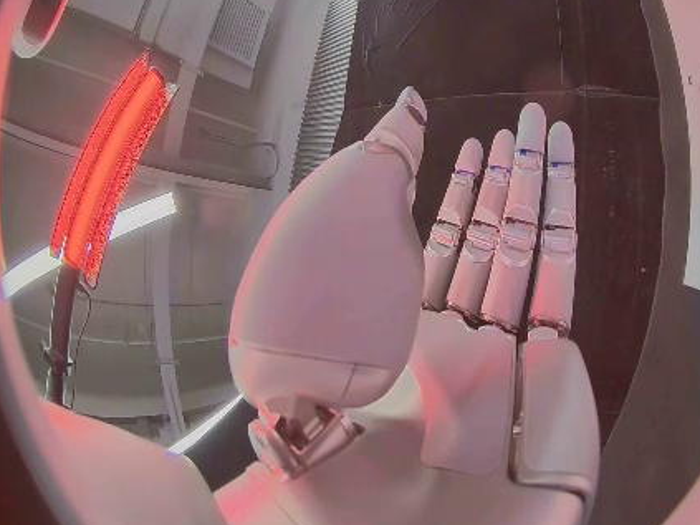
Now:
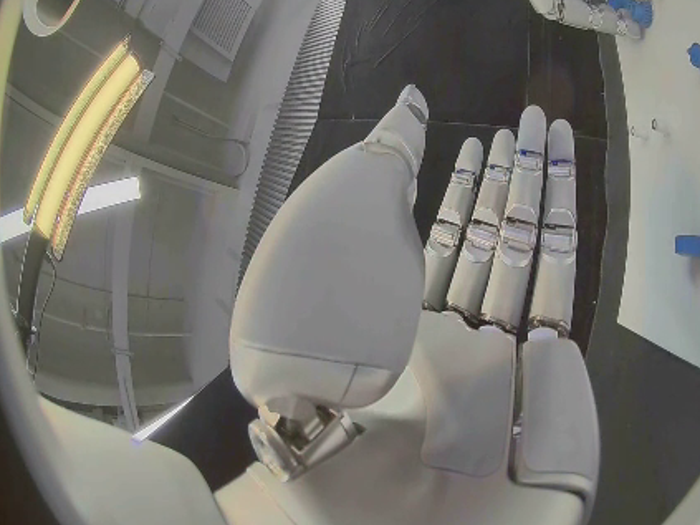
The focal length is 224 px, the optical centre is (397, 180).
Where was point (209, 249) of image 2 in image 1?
[247, 252]
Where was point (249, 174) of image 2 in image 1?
[280, 174]
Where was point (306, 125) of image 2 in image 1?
[334, 117]
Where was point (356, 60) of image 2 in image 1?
[378, 44]
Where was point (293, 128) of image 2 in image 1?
[321, 122]
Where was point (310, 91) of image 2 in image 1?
[334, 84]
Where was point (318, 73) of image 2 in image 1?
[340, 65]
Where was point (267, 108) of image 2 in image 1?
[292, 107]
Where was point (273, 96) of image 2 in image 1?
[298, 94]
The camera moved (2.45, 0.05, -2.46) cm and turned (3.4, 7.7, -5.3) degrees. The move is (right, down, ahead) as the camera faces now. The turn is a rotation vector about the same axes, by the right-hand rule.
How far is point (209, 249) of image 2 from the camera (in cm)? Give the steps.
In image 1: (247, 252)
Lens distortion: too large to triangulate
Depth: about 134.8 cm
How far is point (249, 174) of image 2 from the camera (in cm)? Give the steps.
In image 1: (280, 174)
Lens distortion: too large to triangulate
Depth: about 144.6 cm
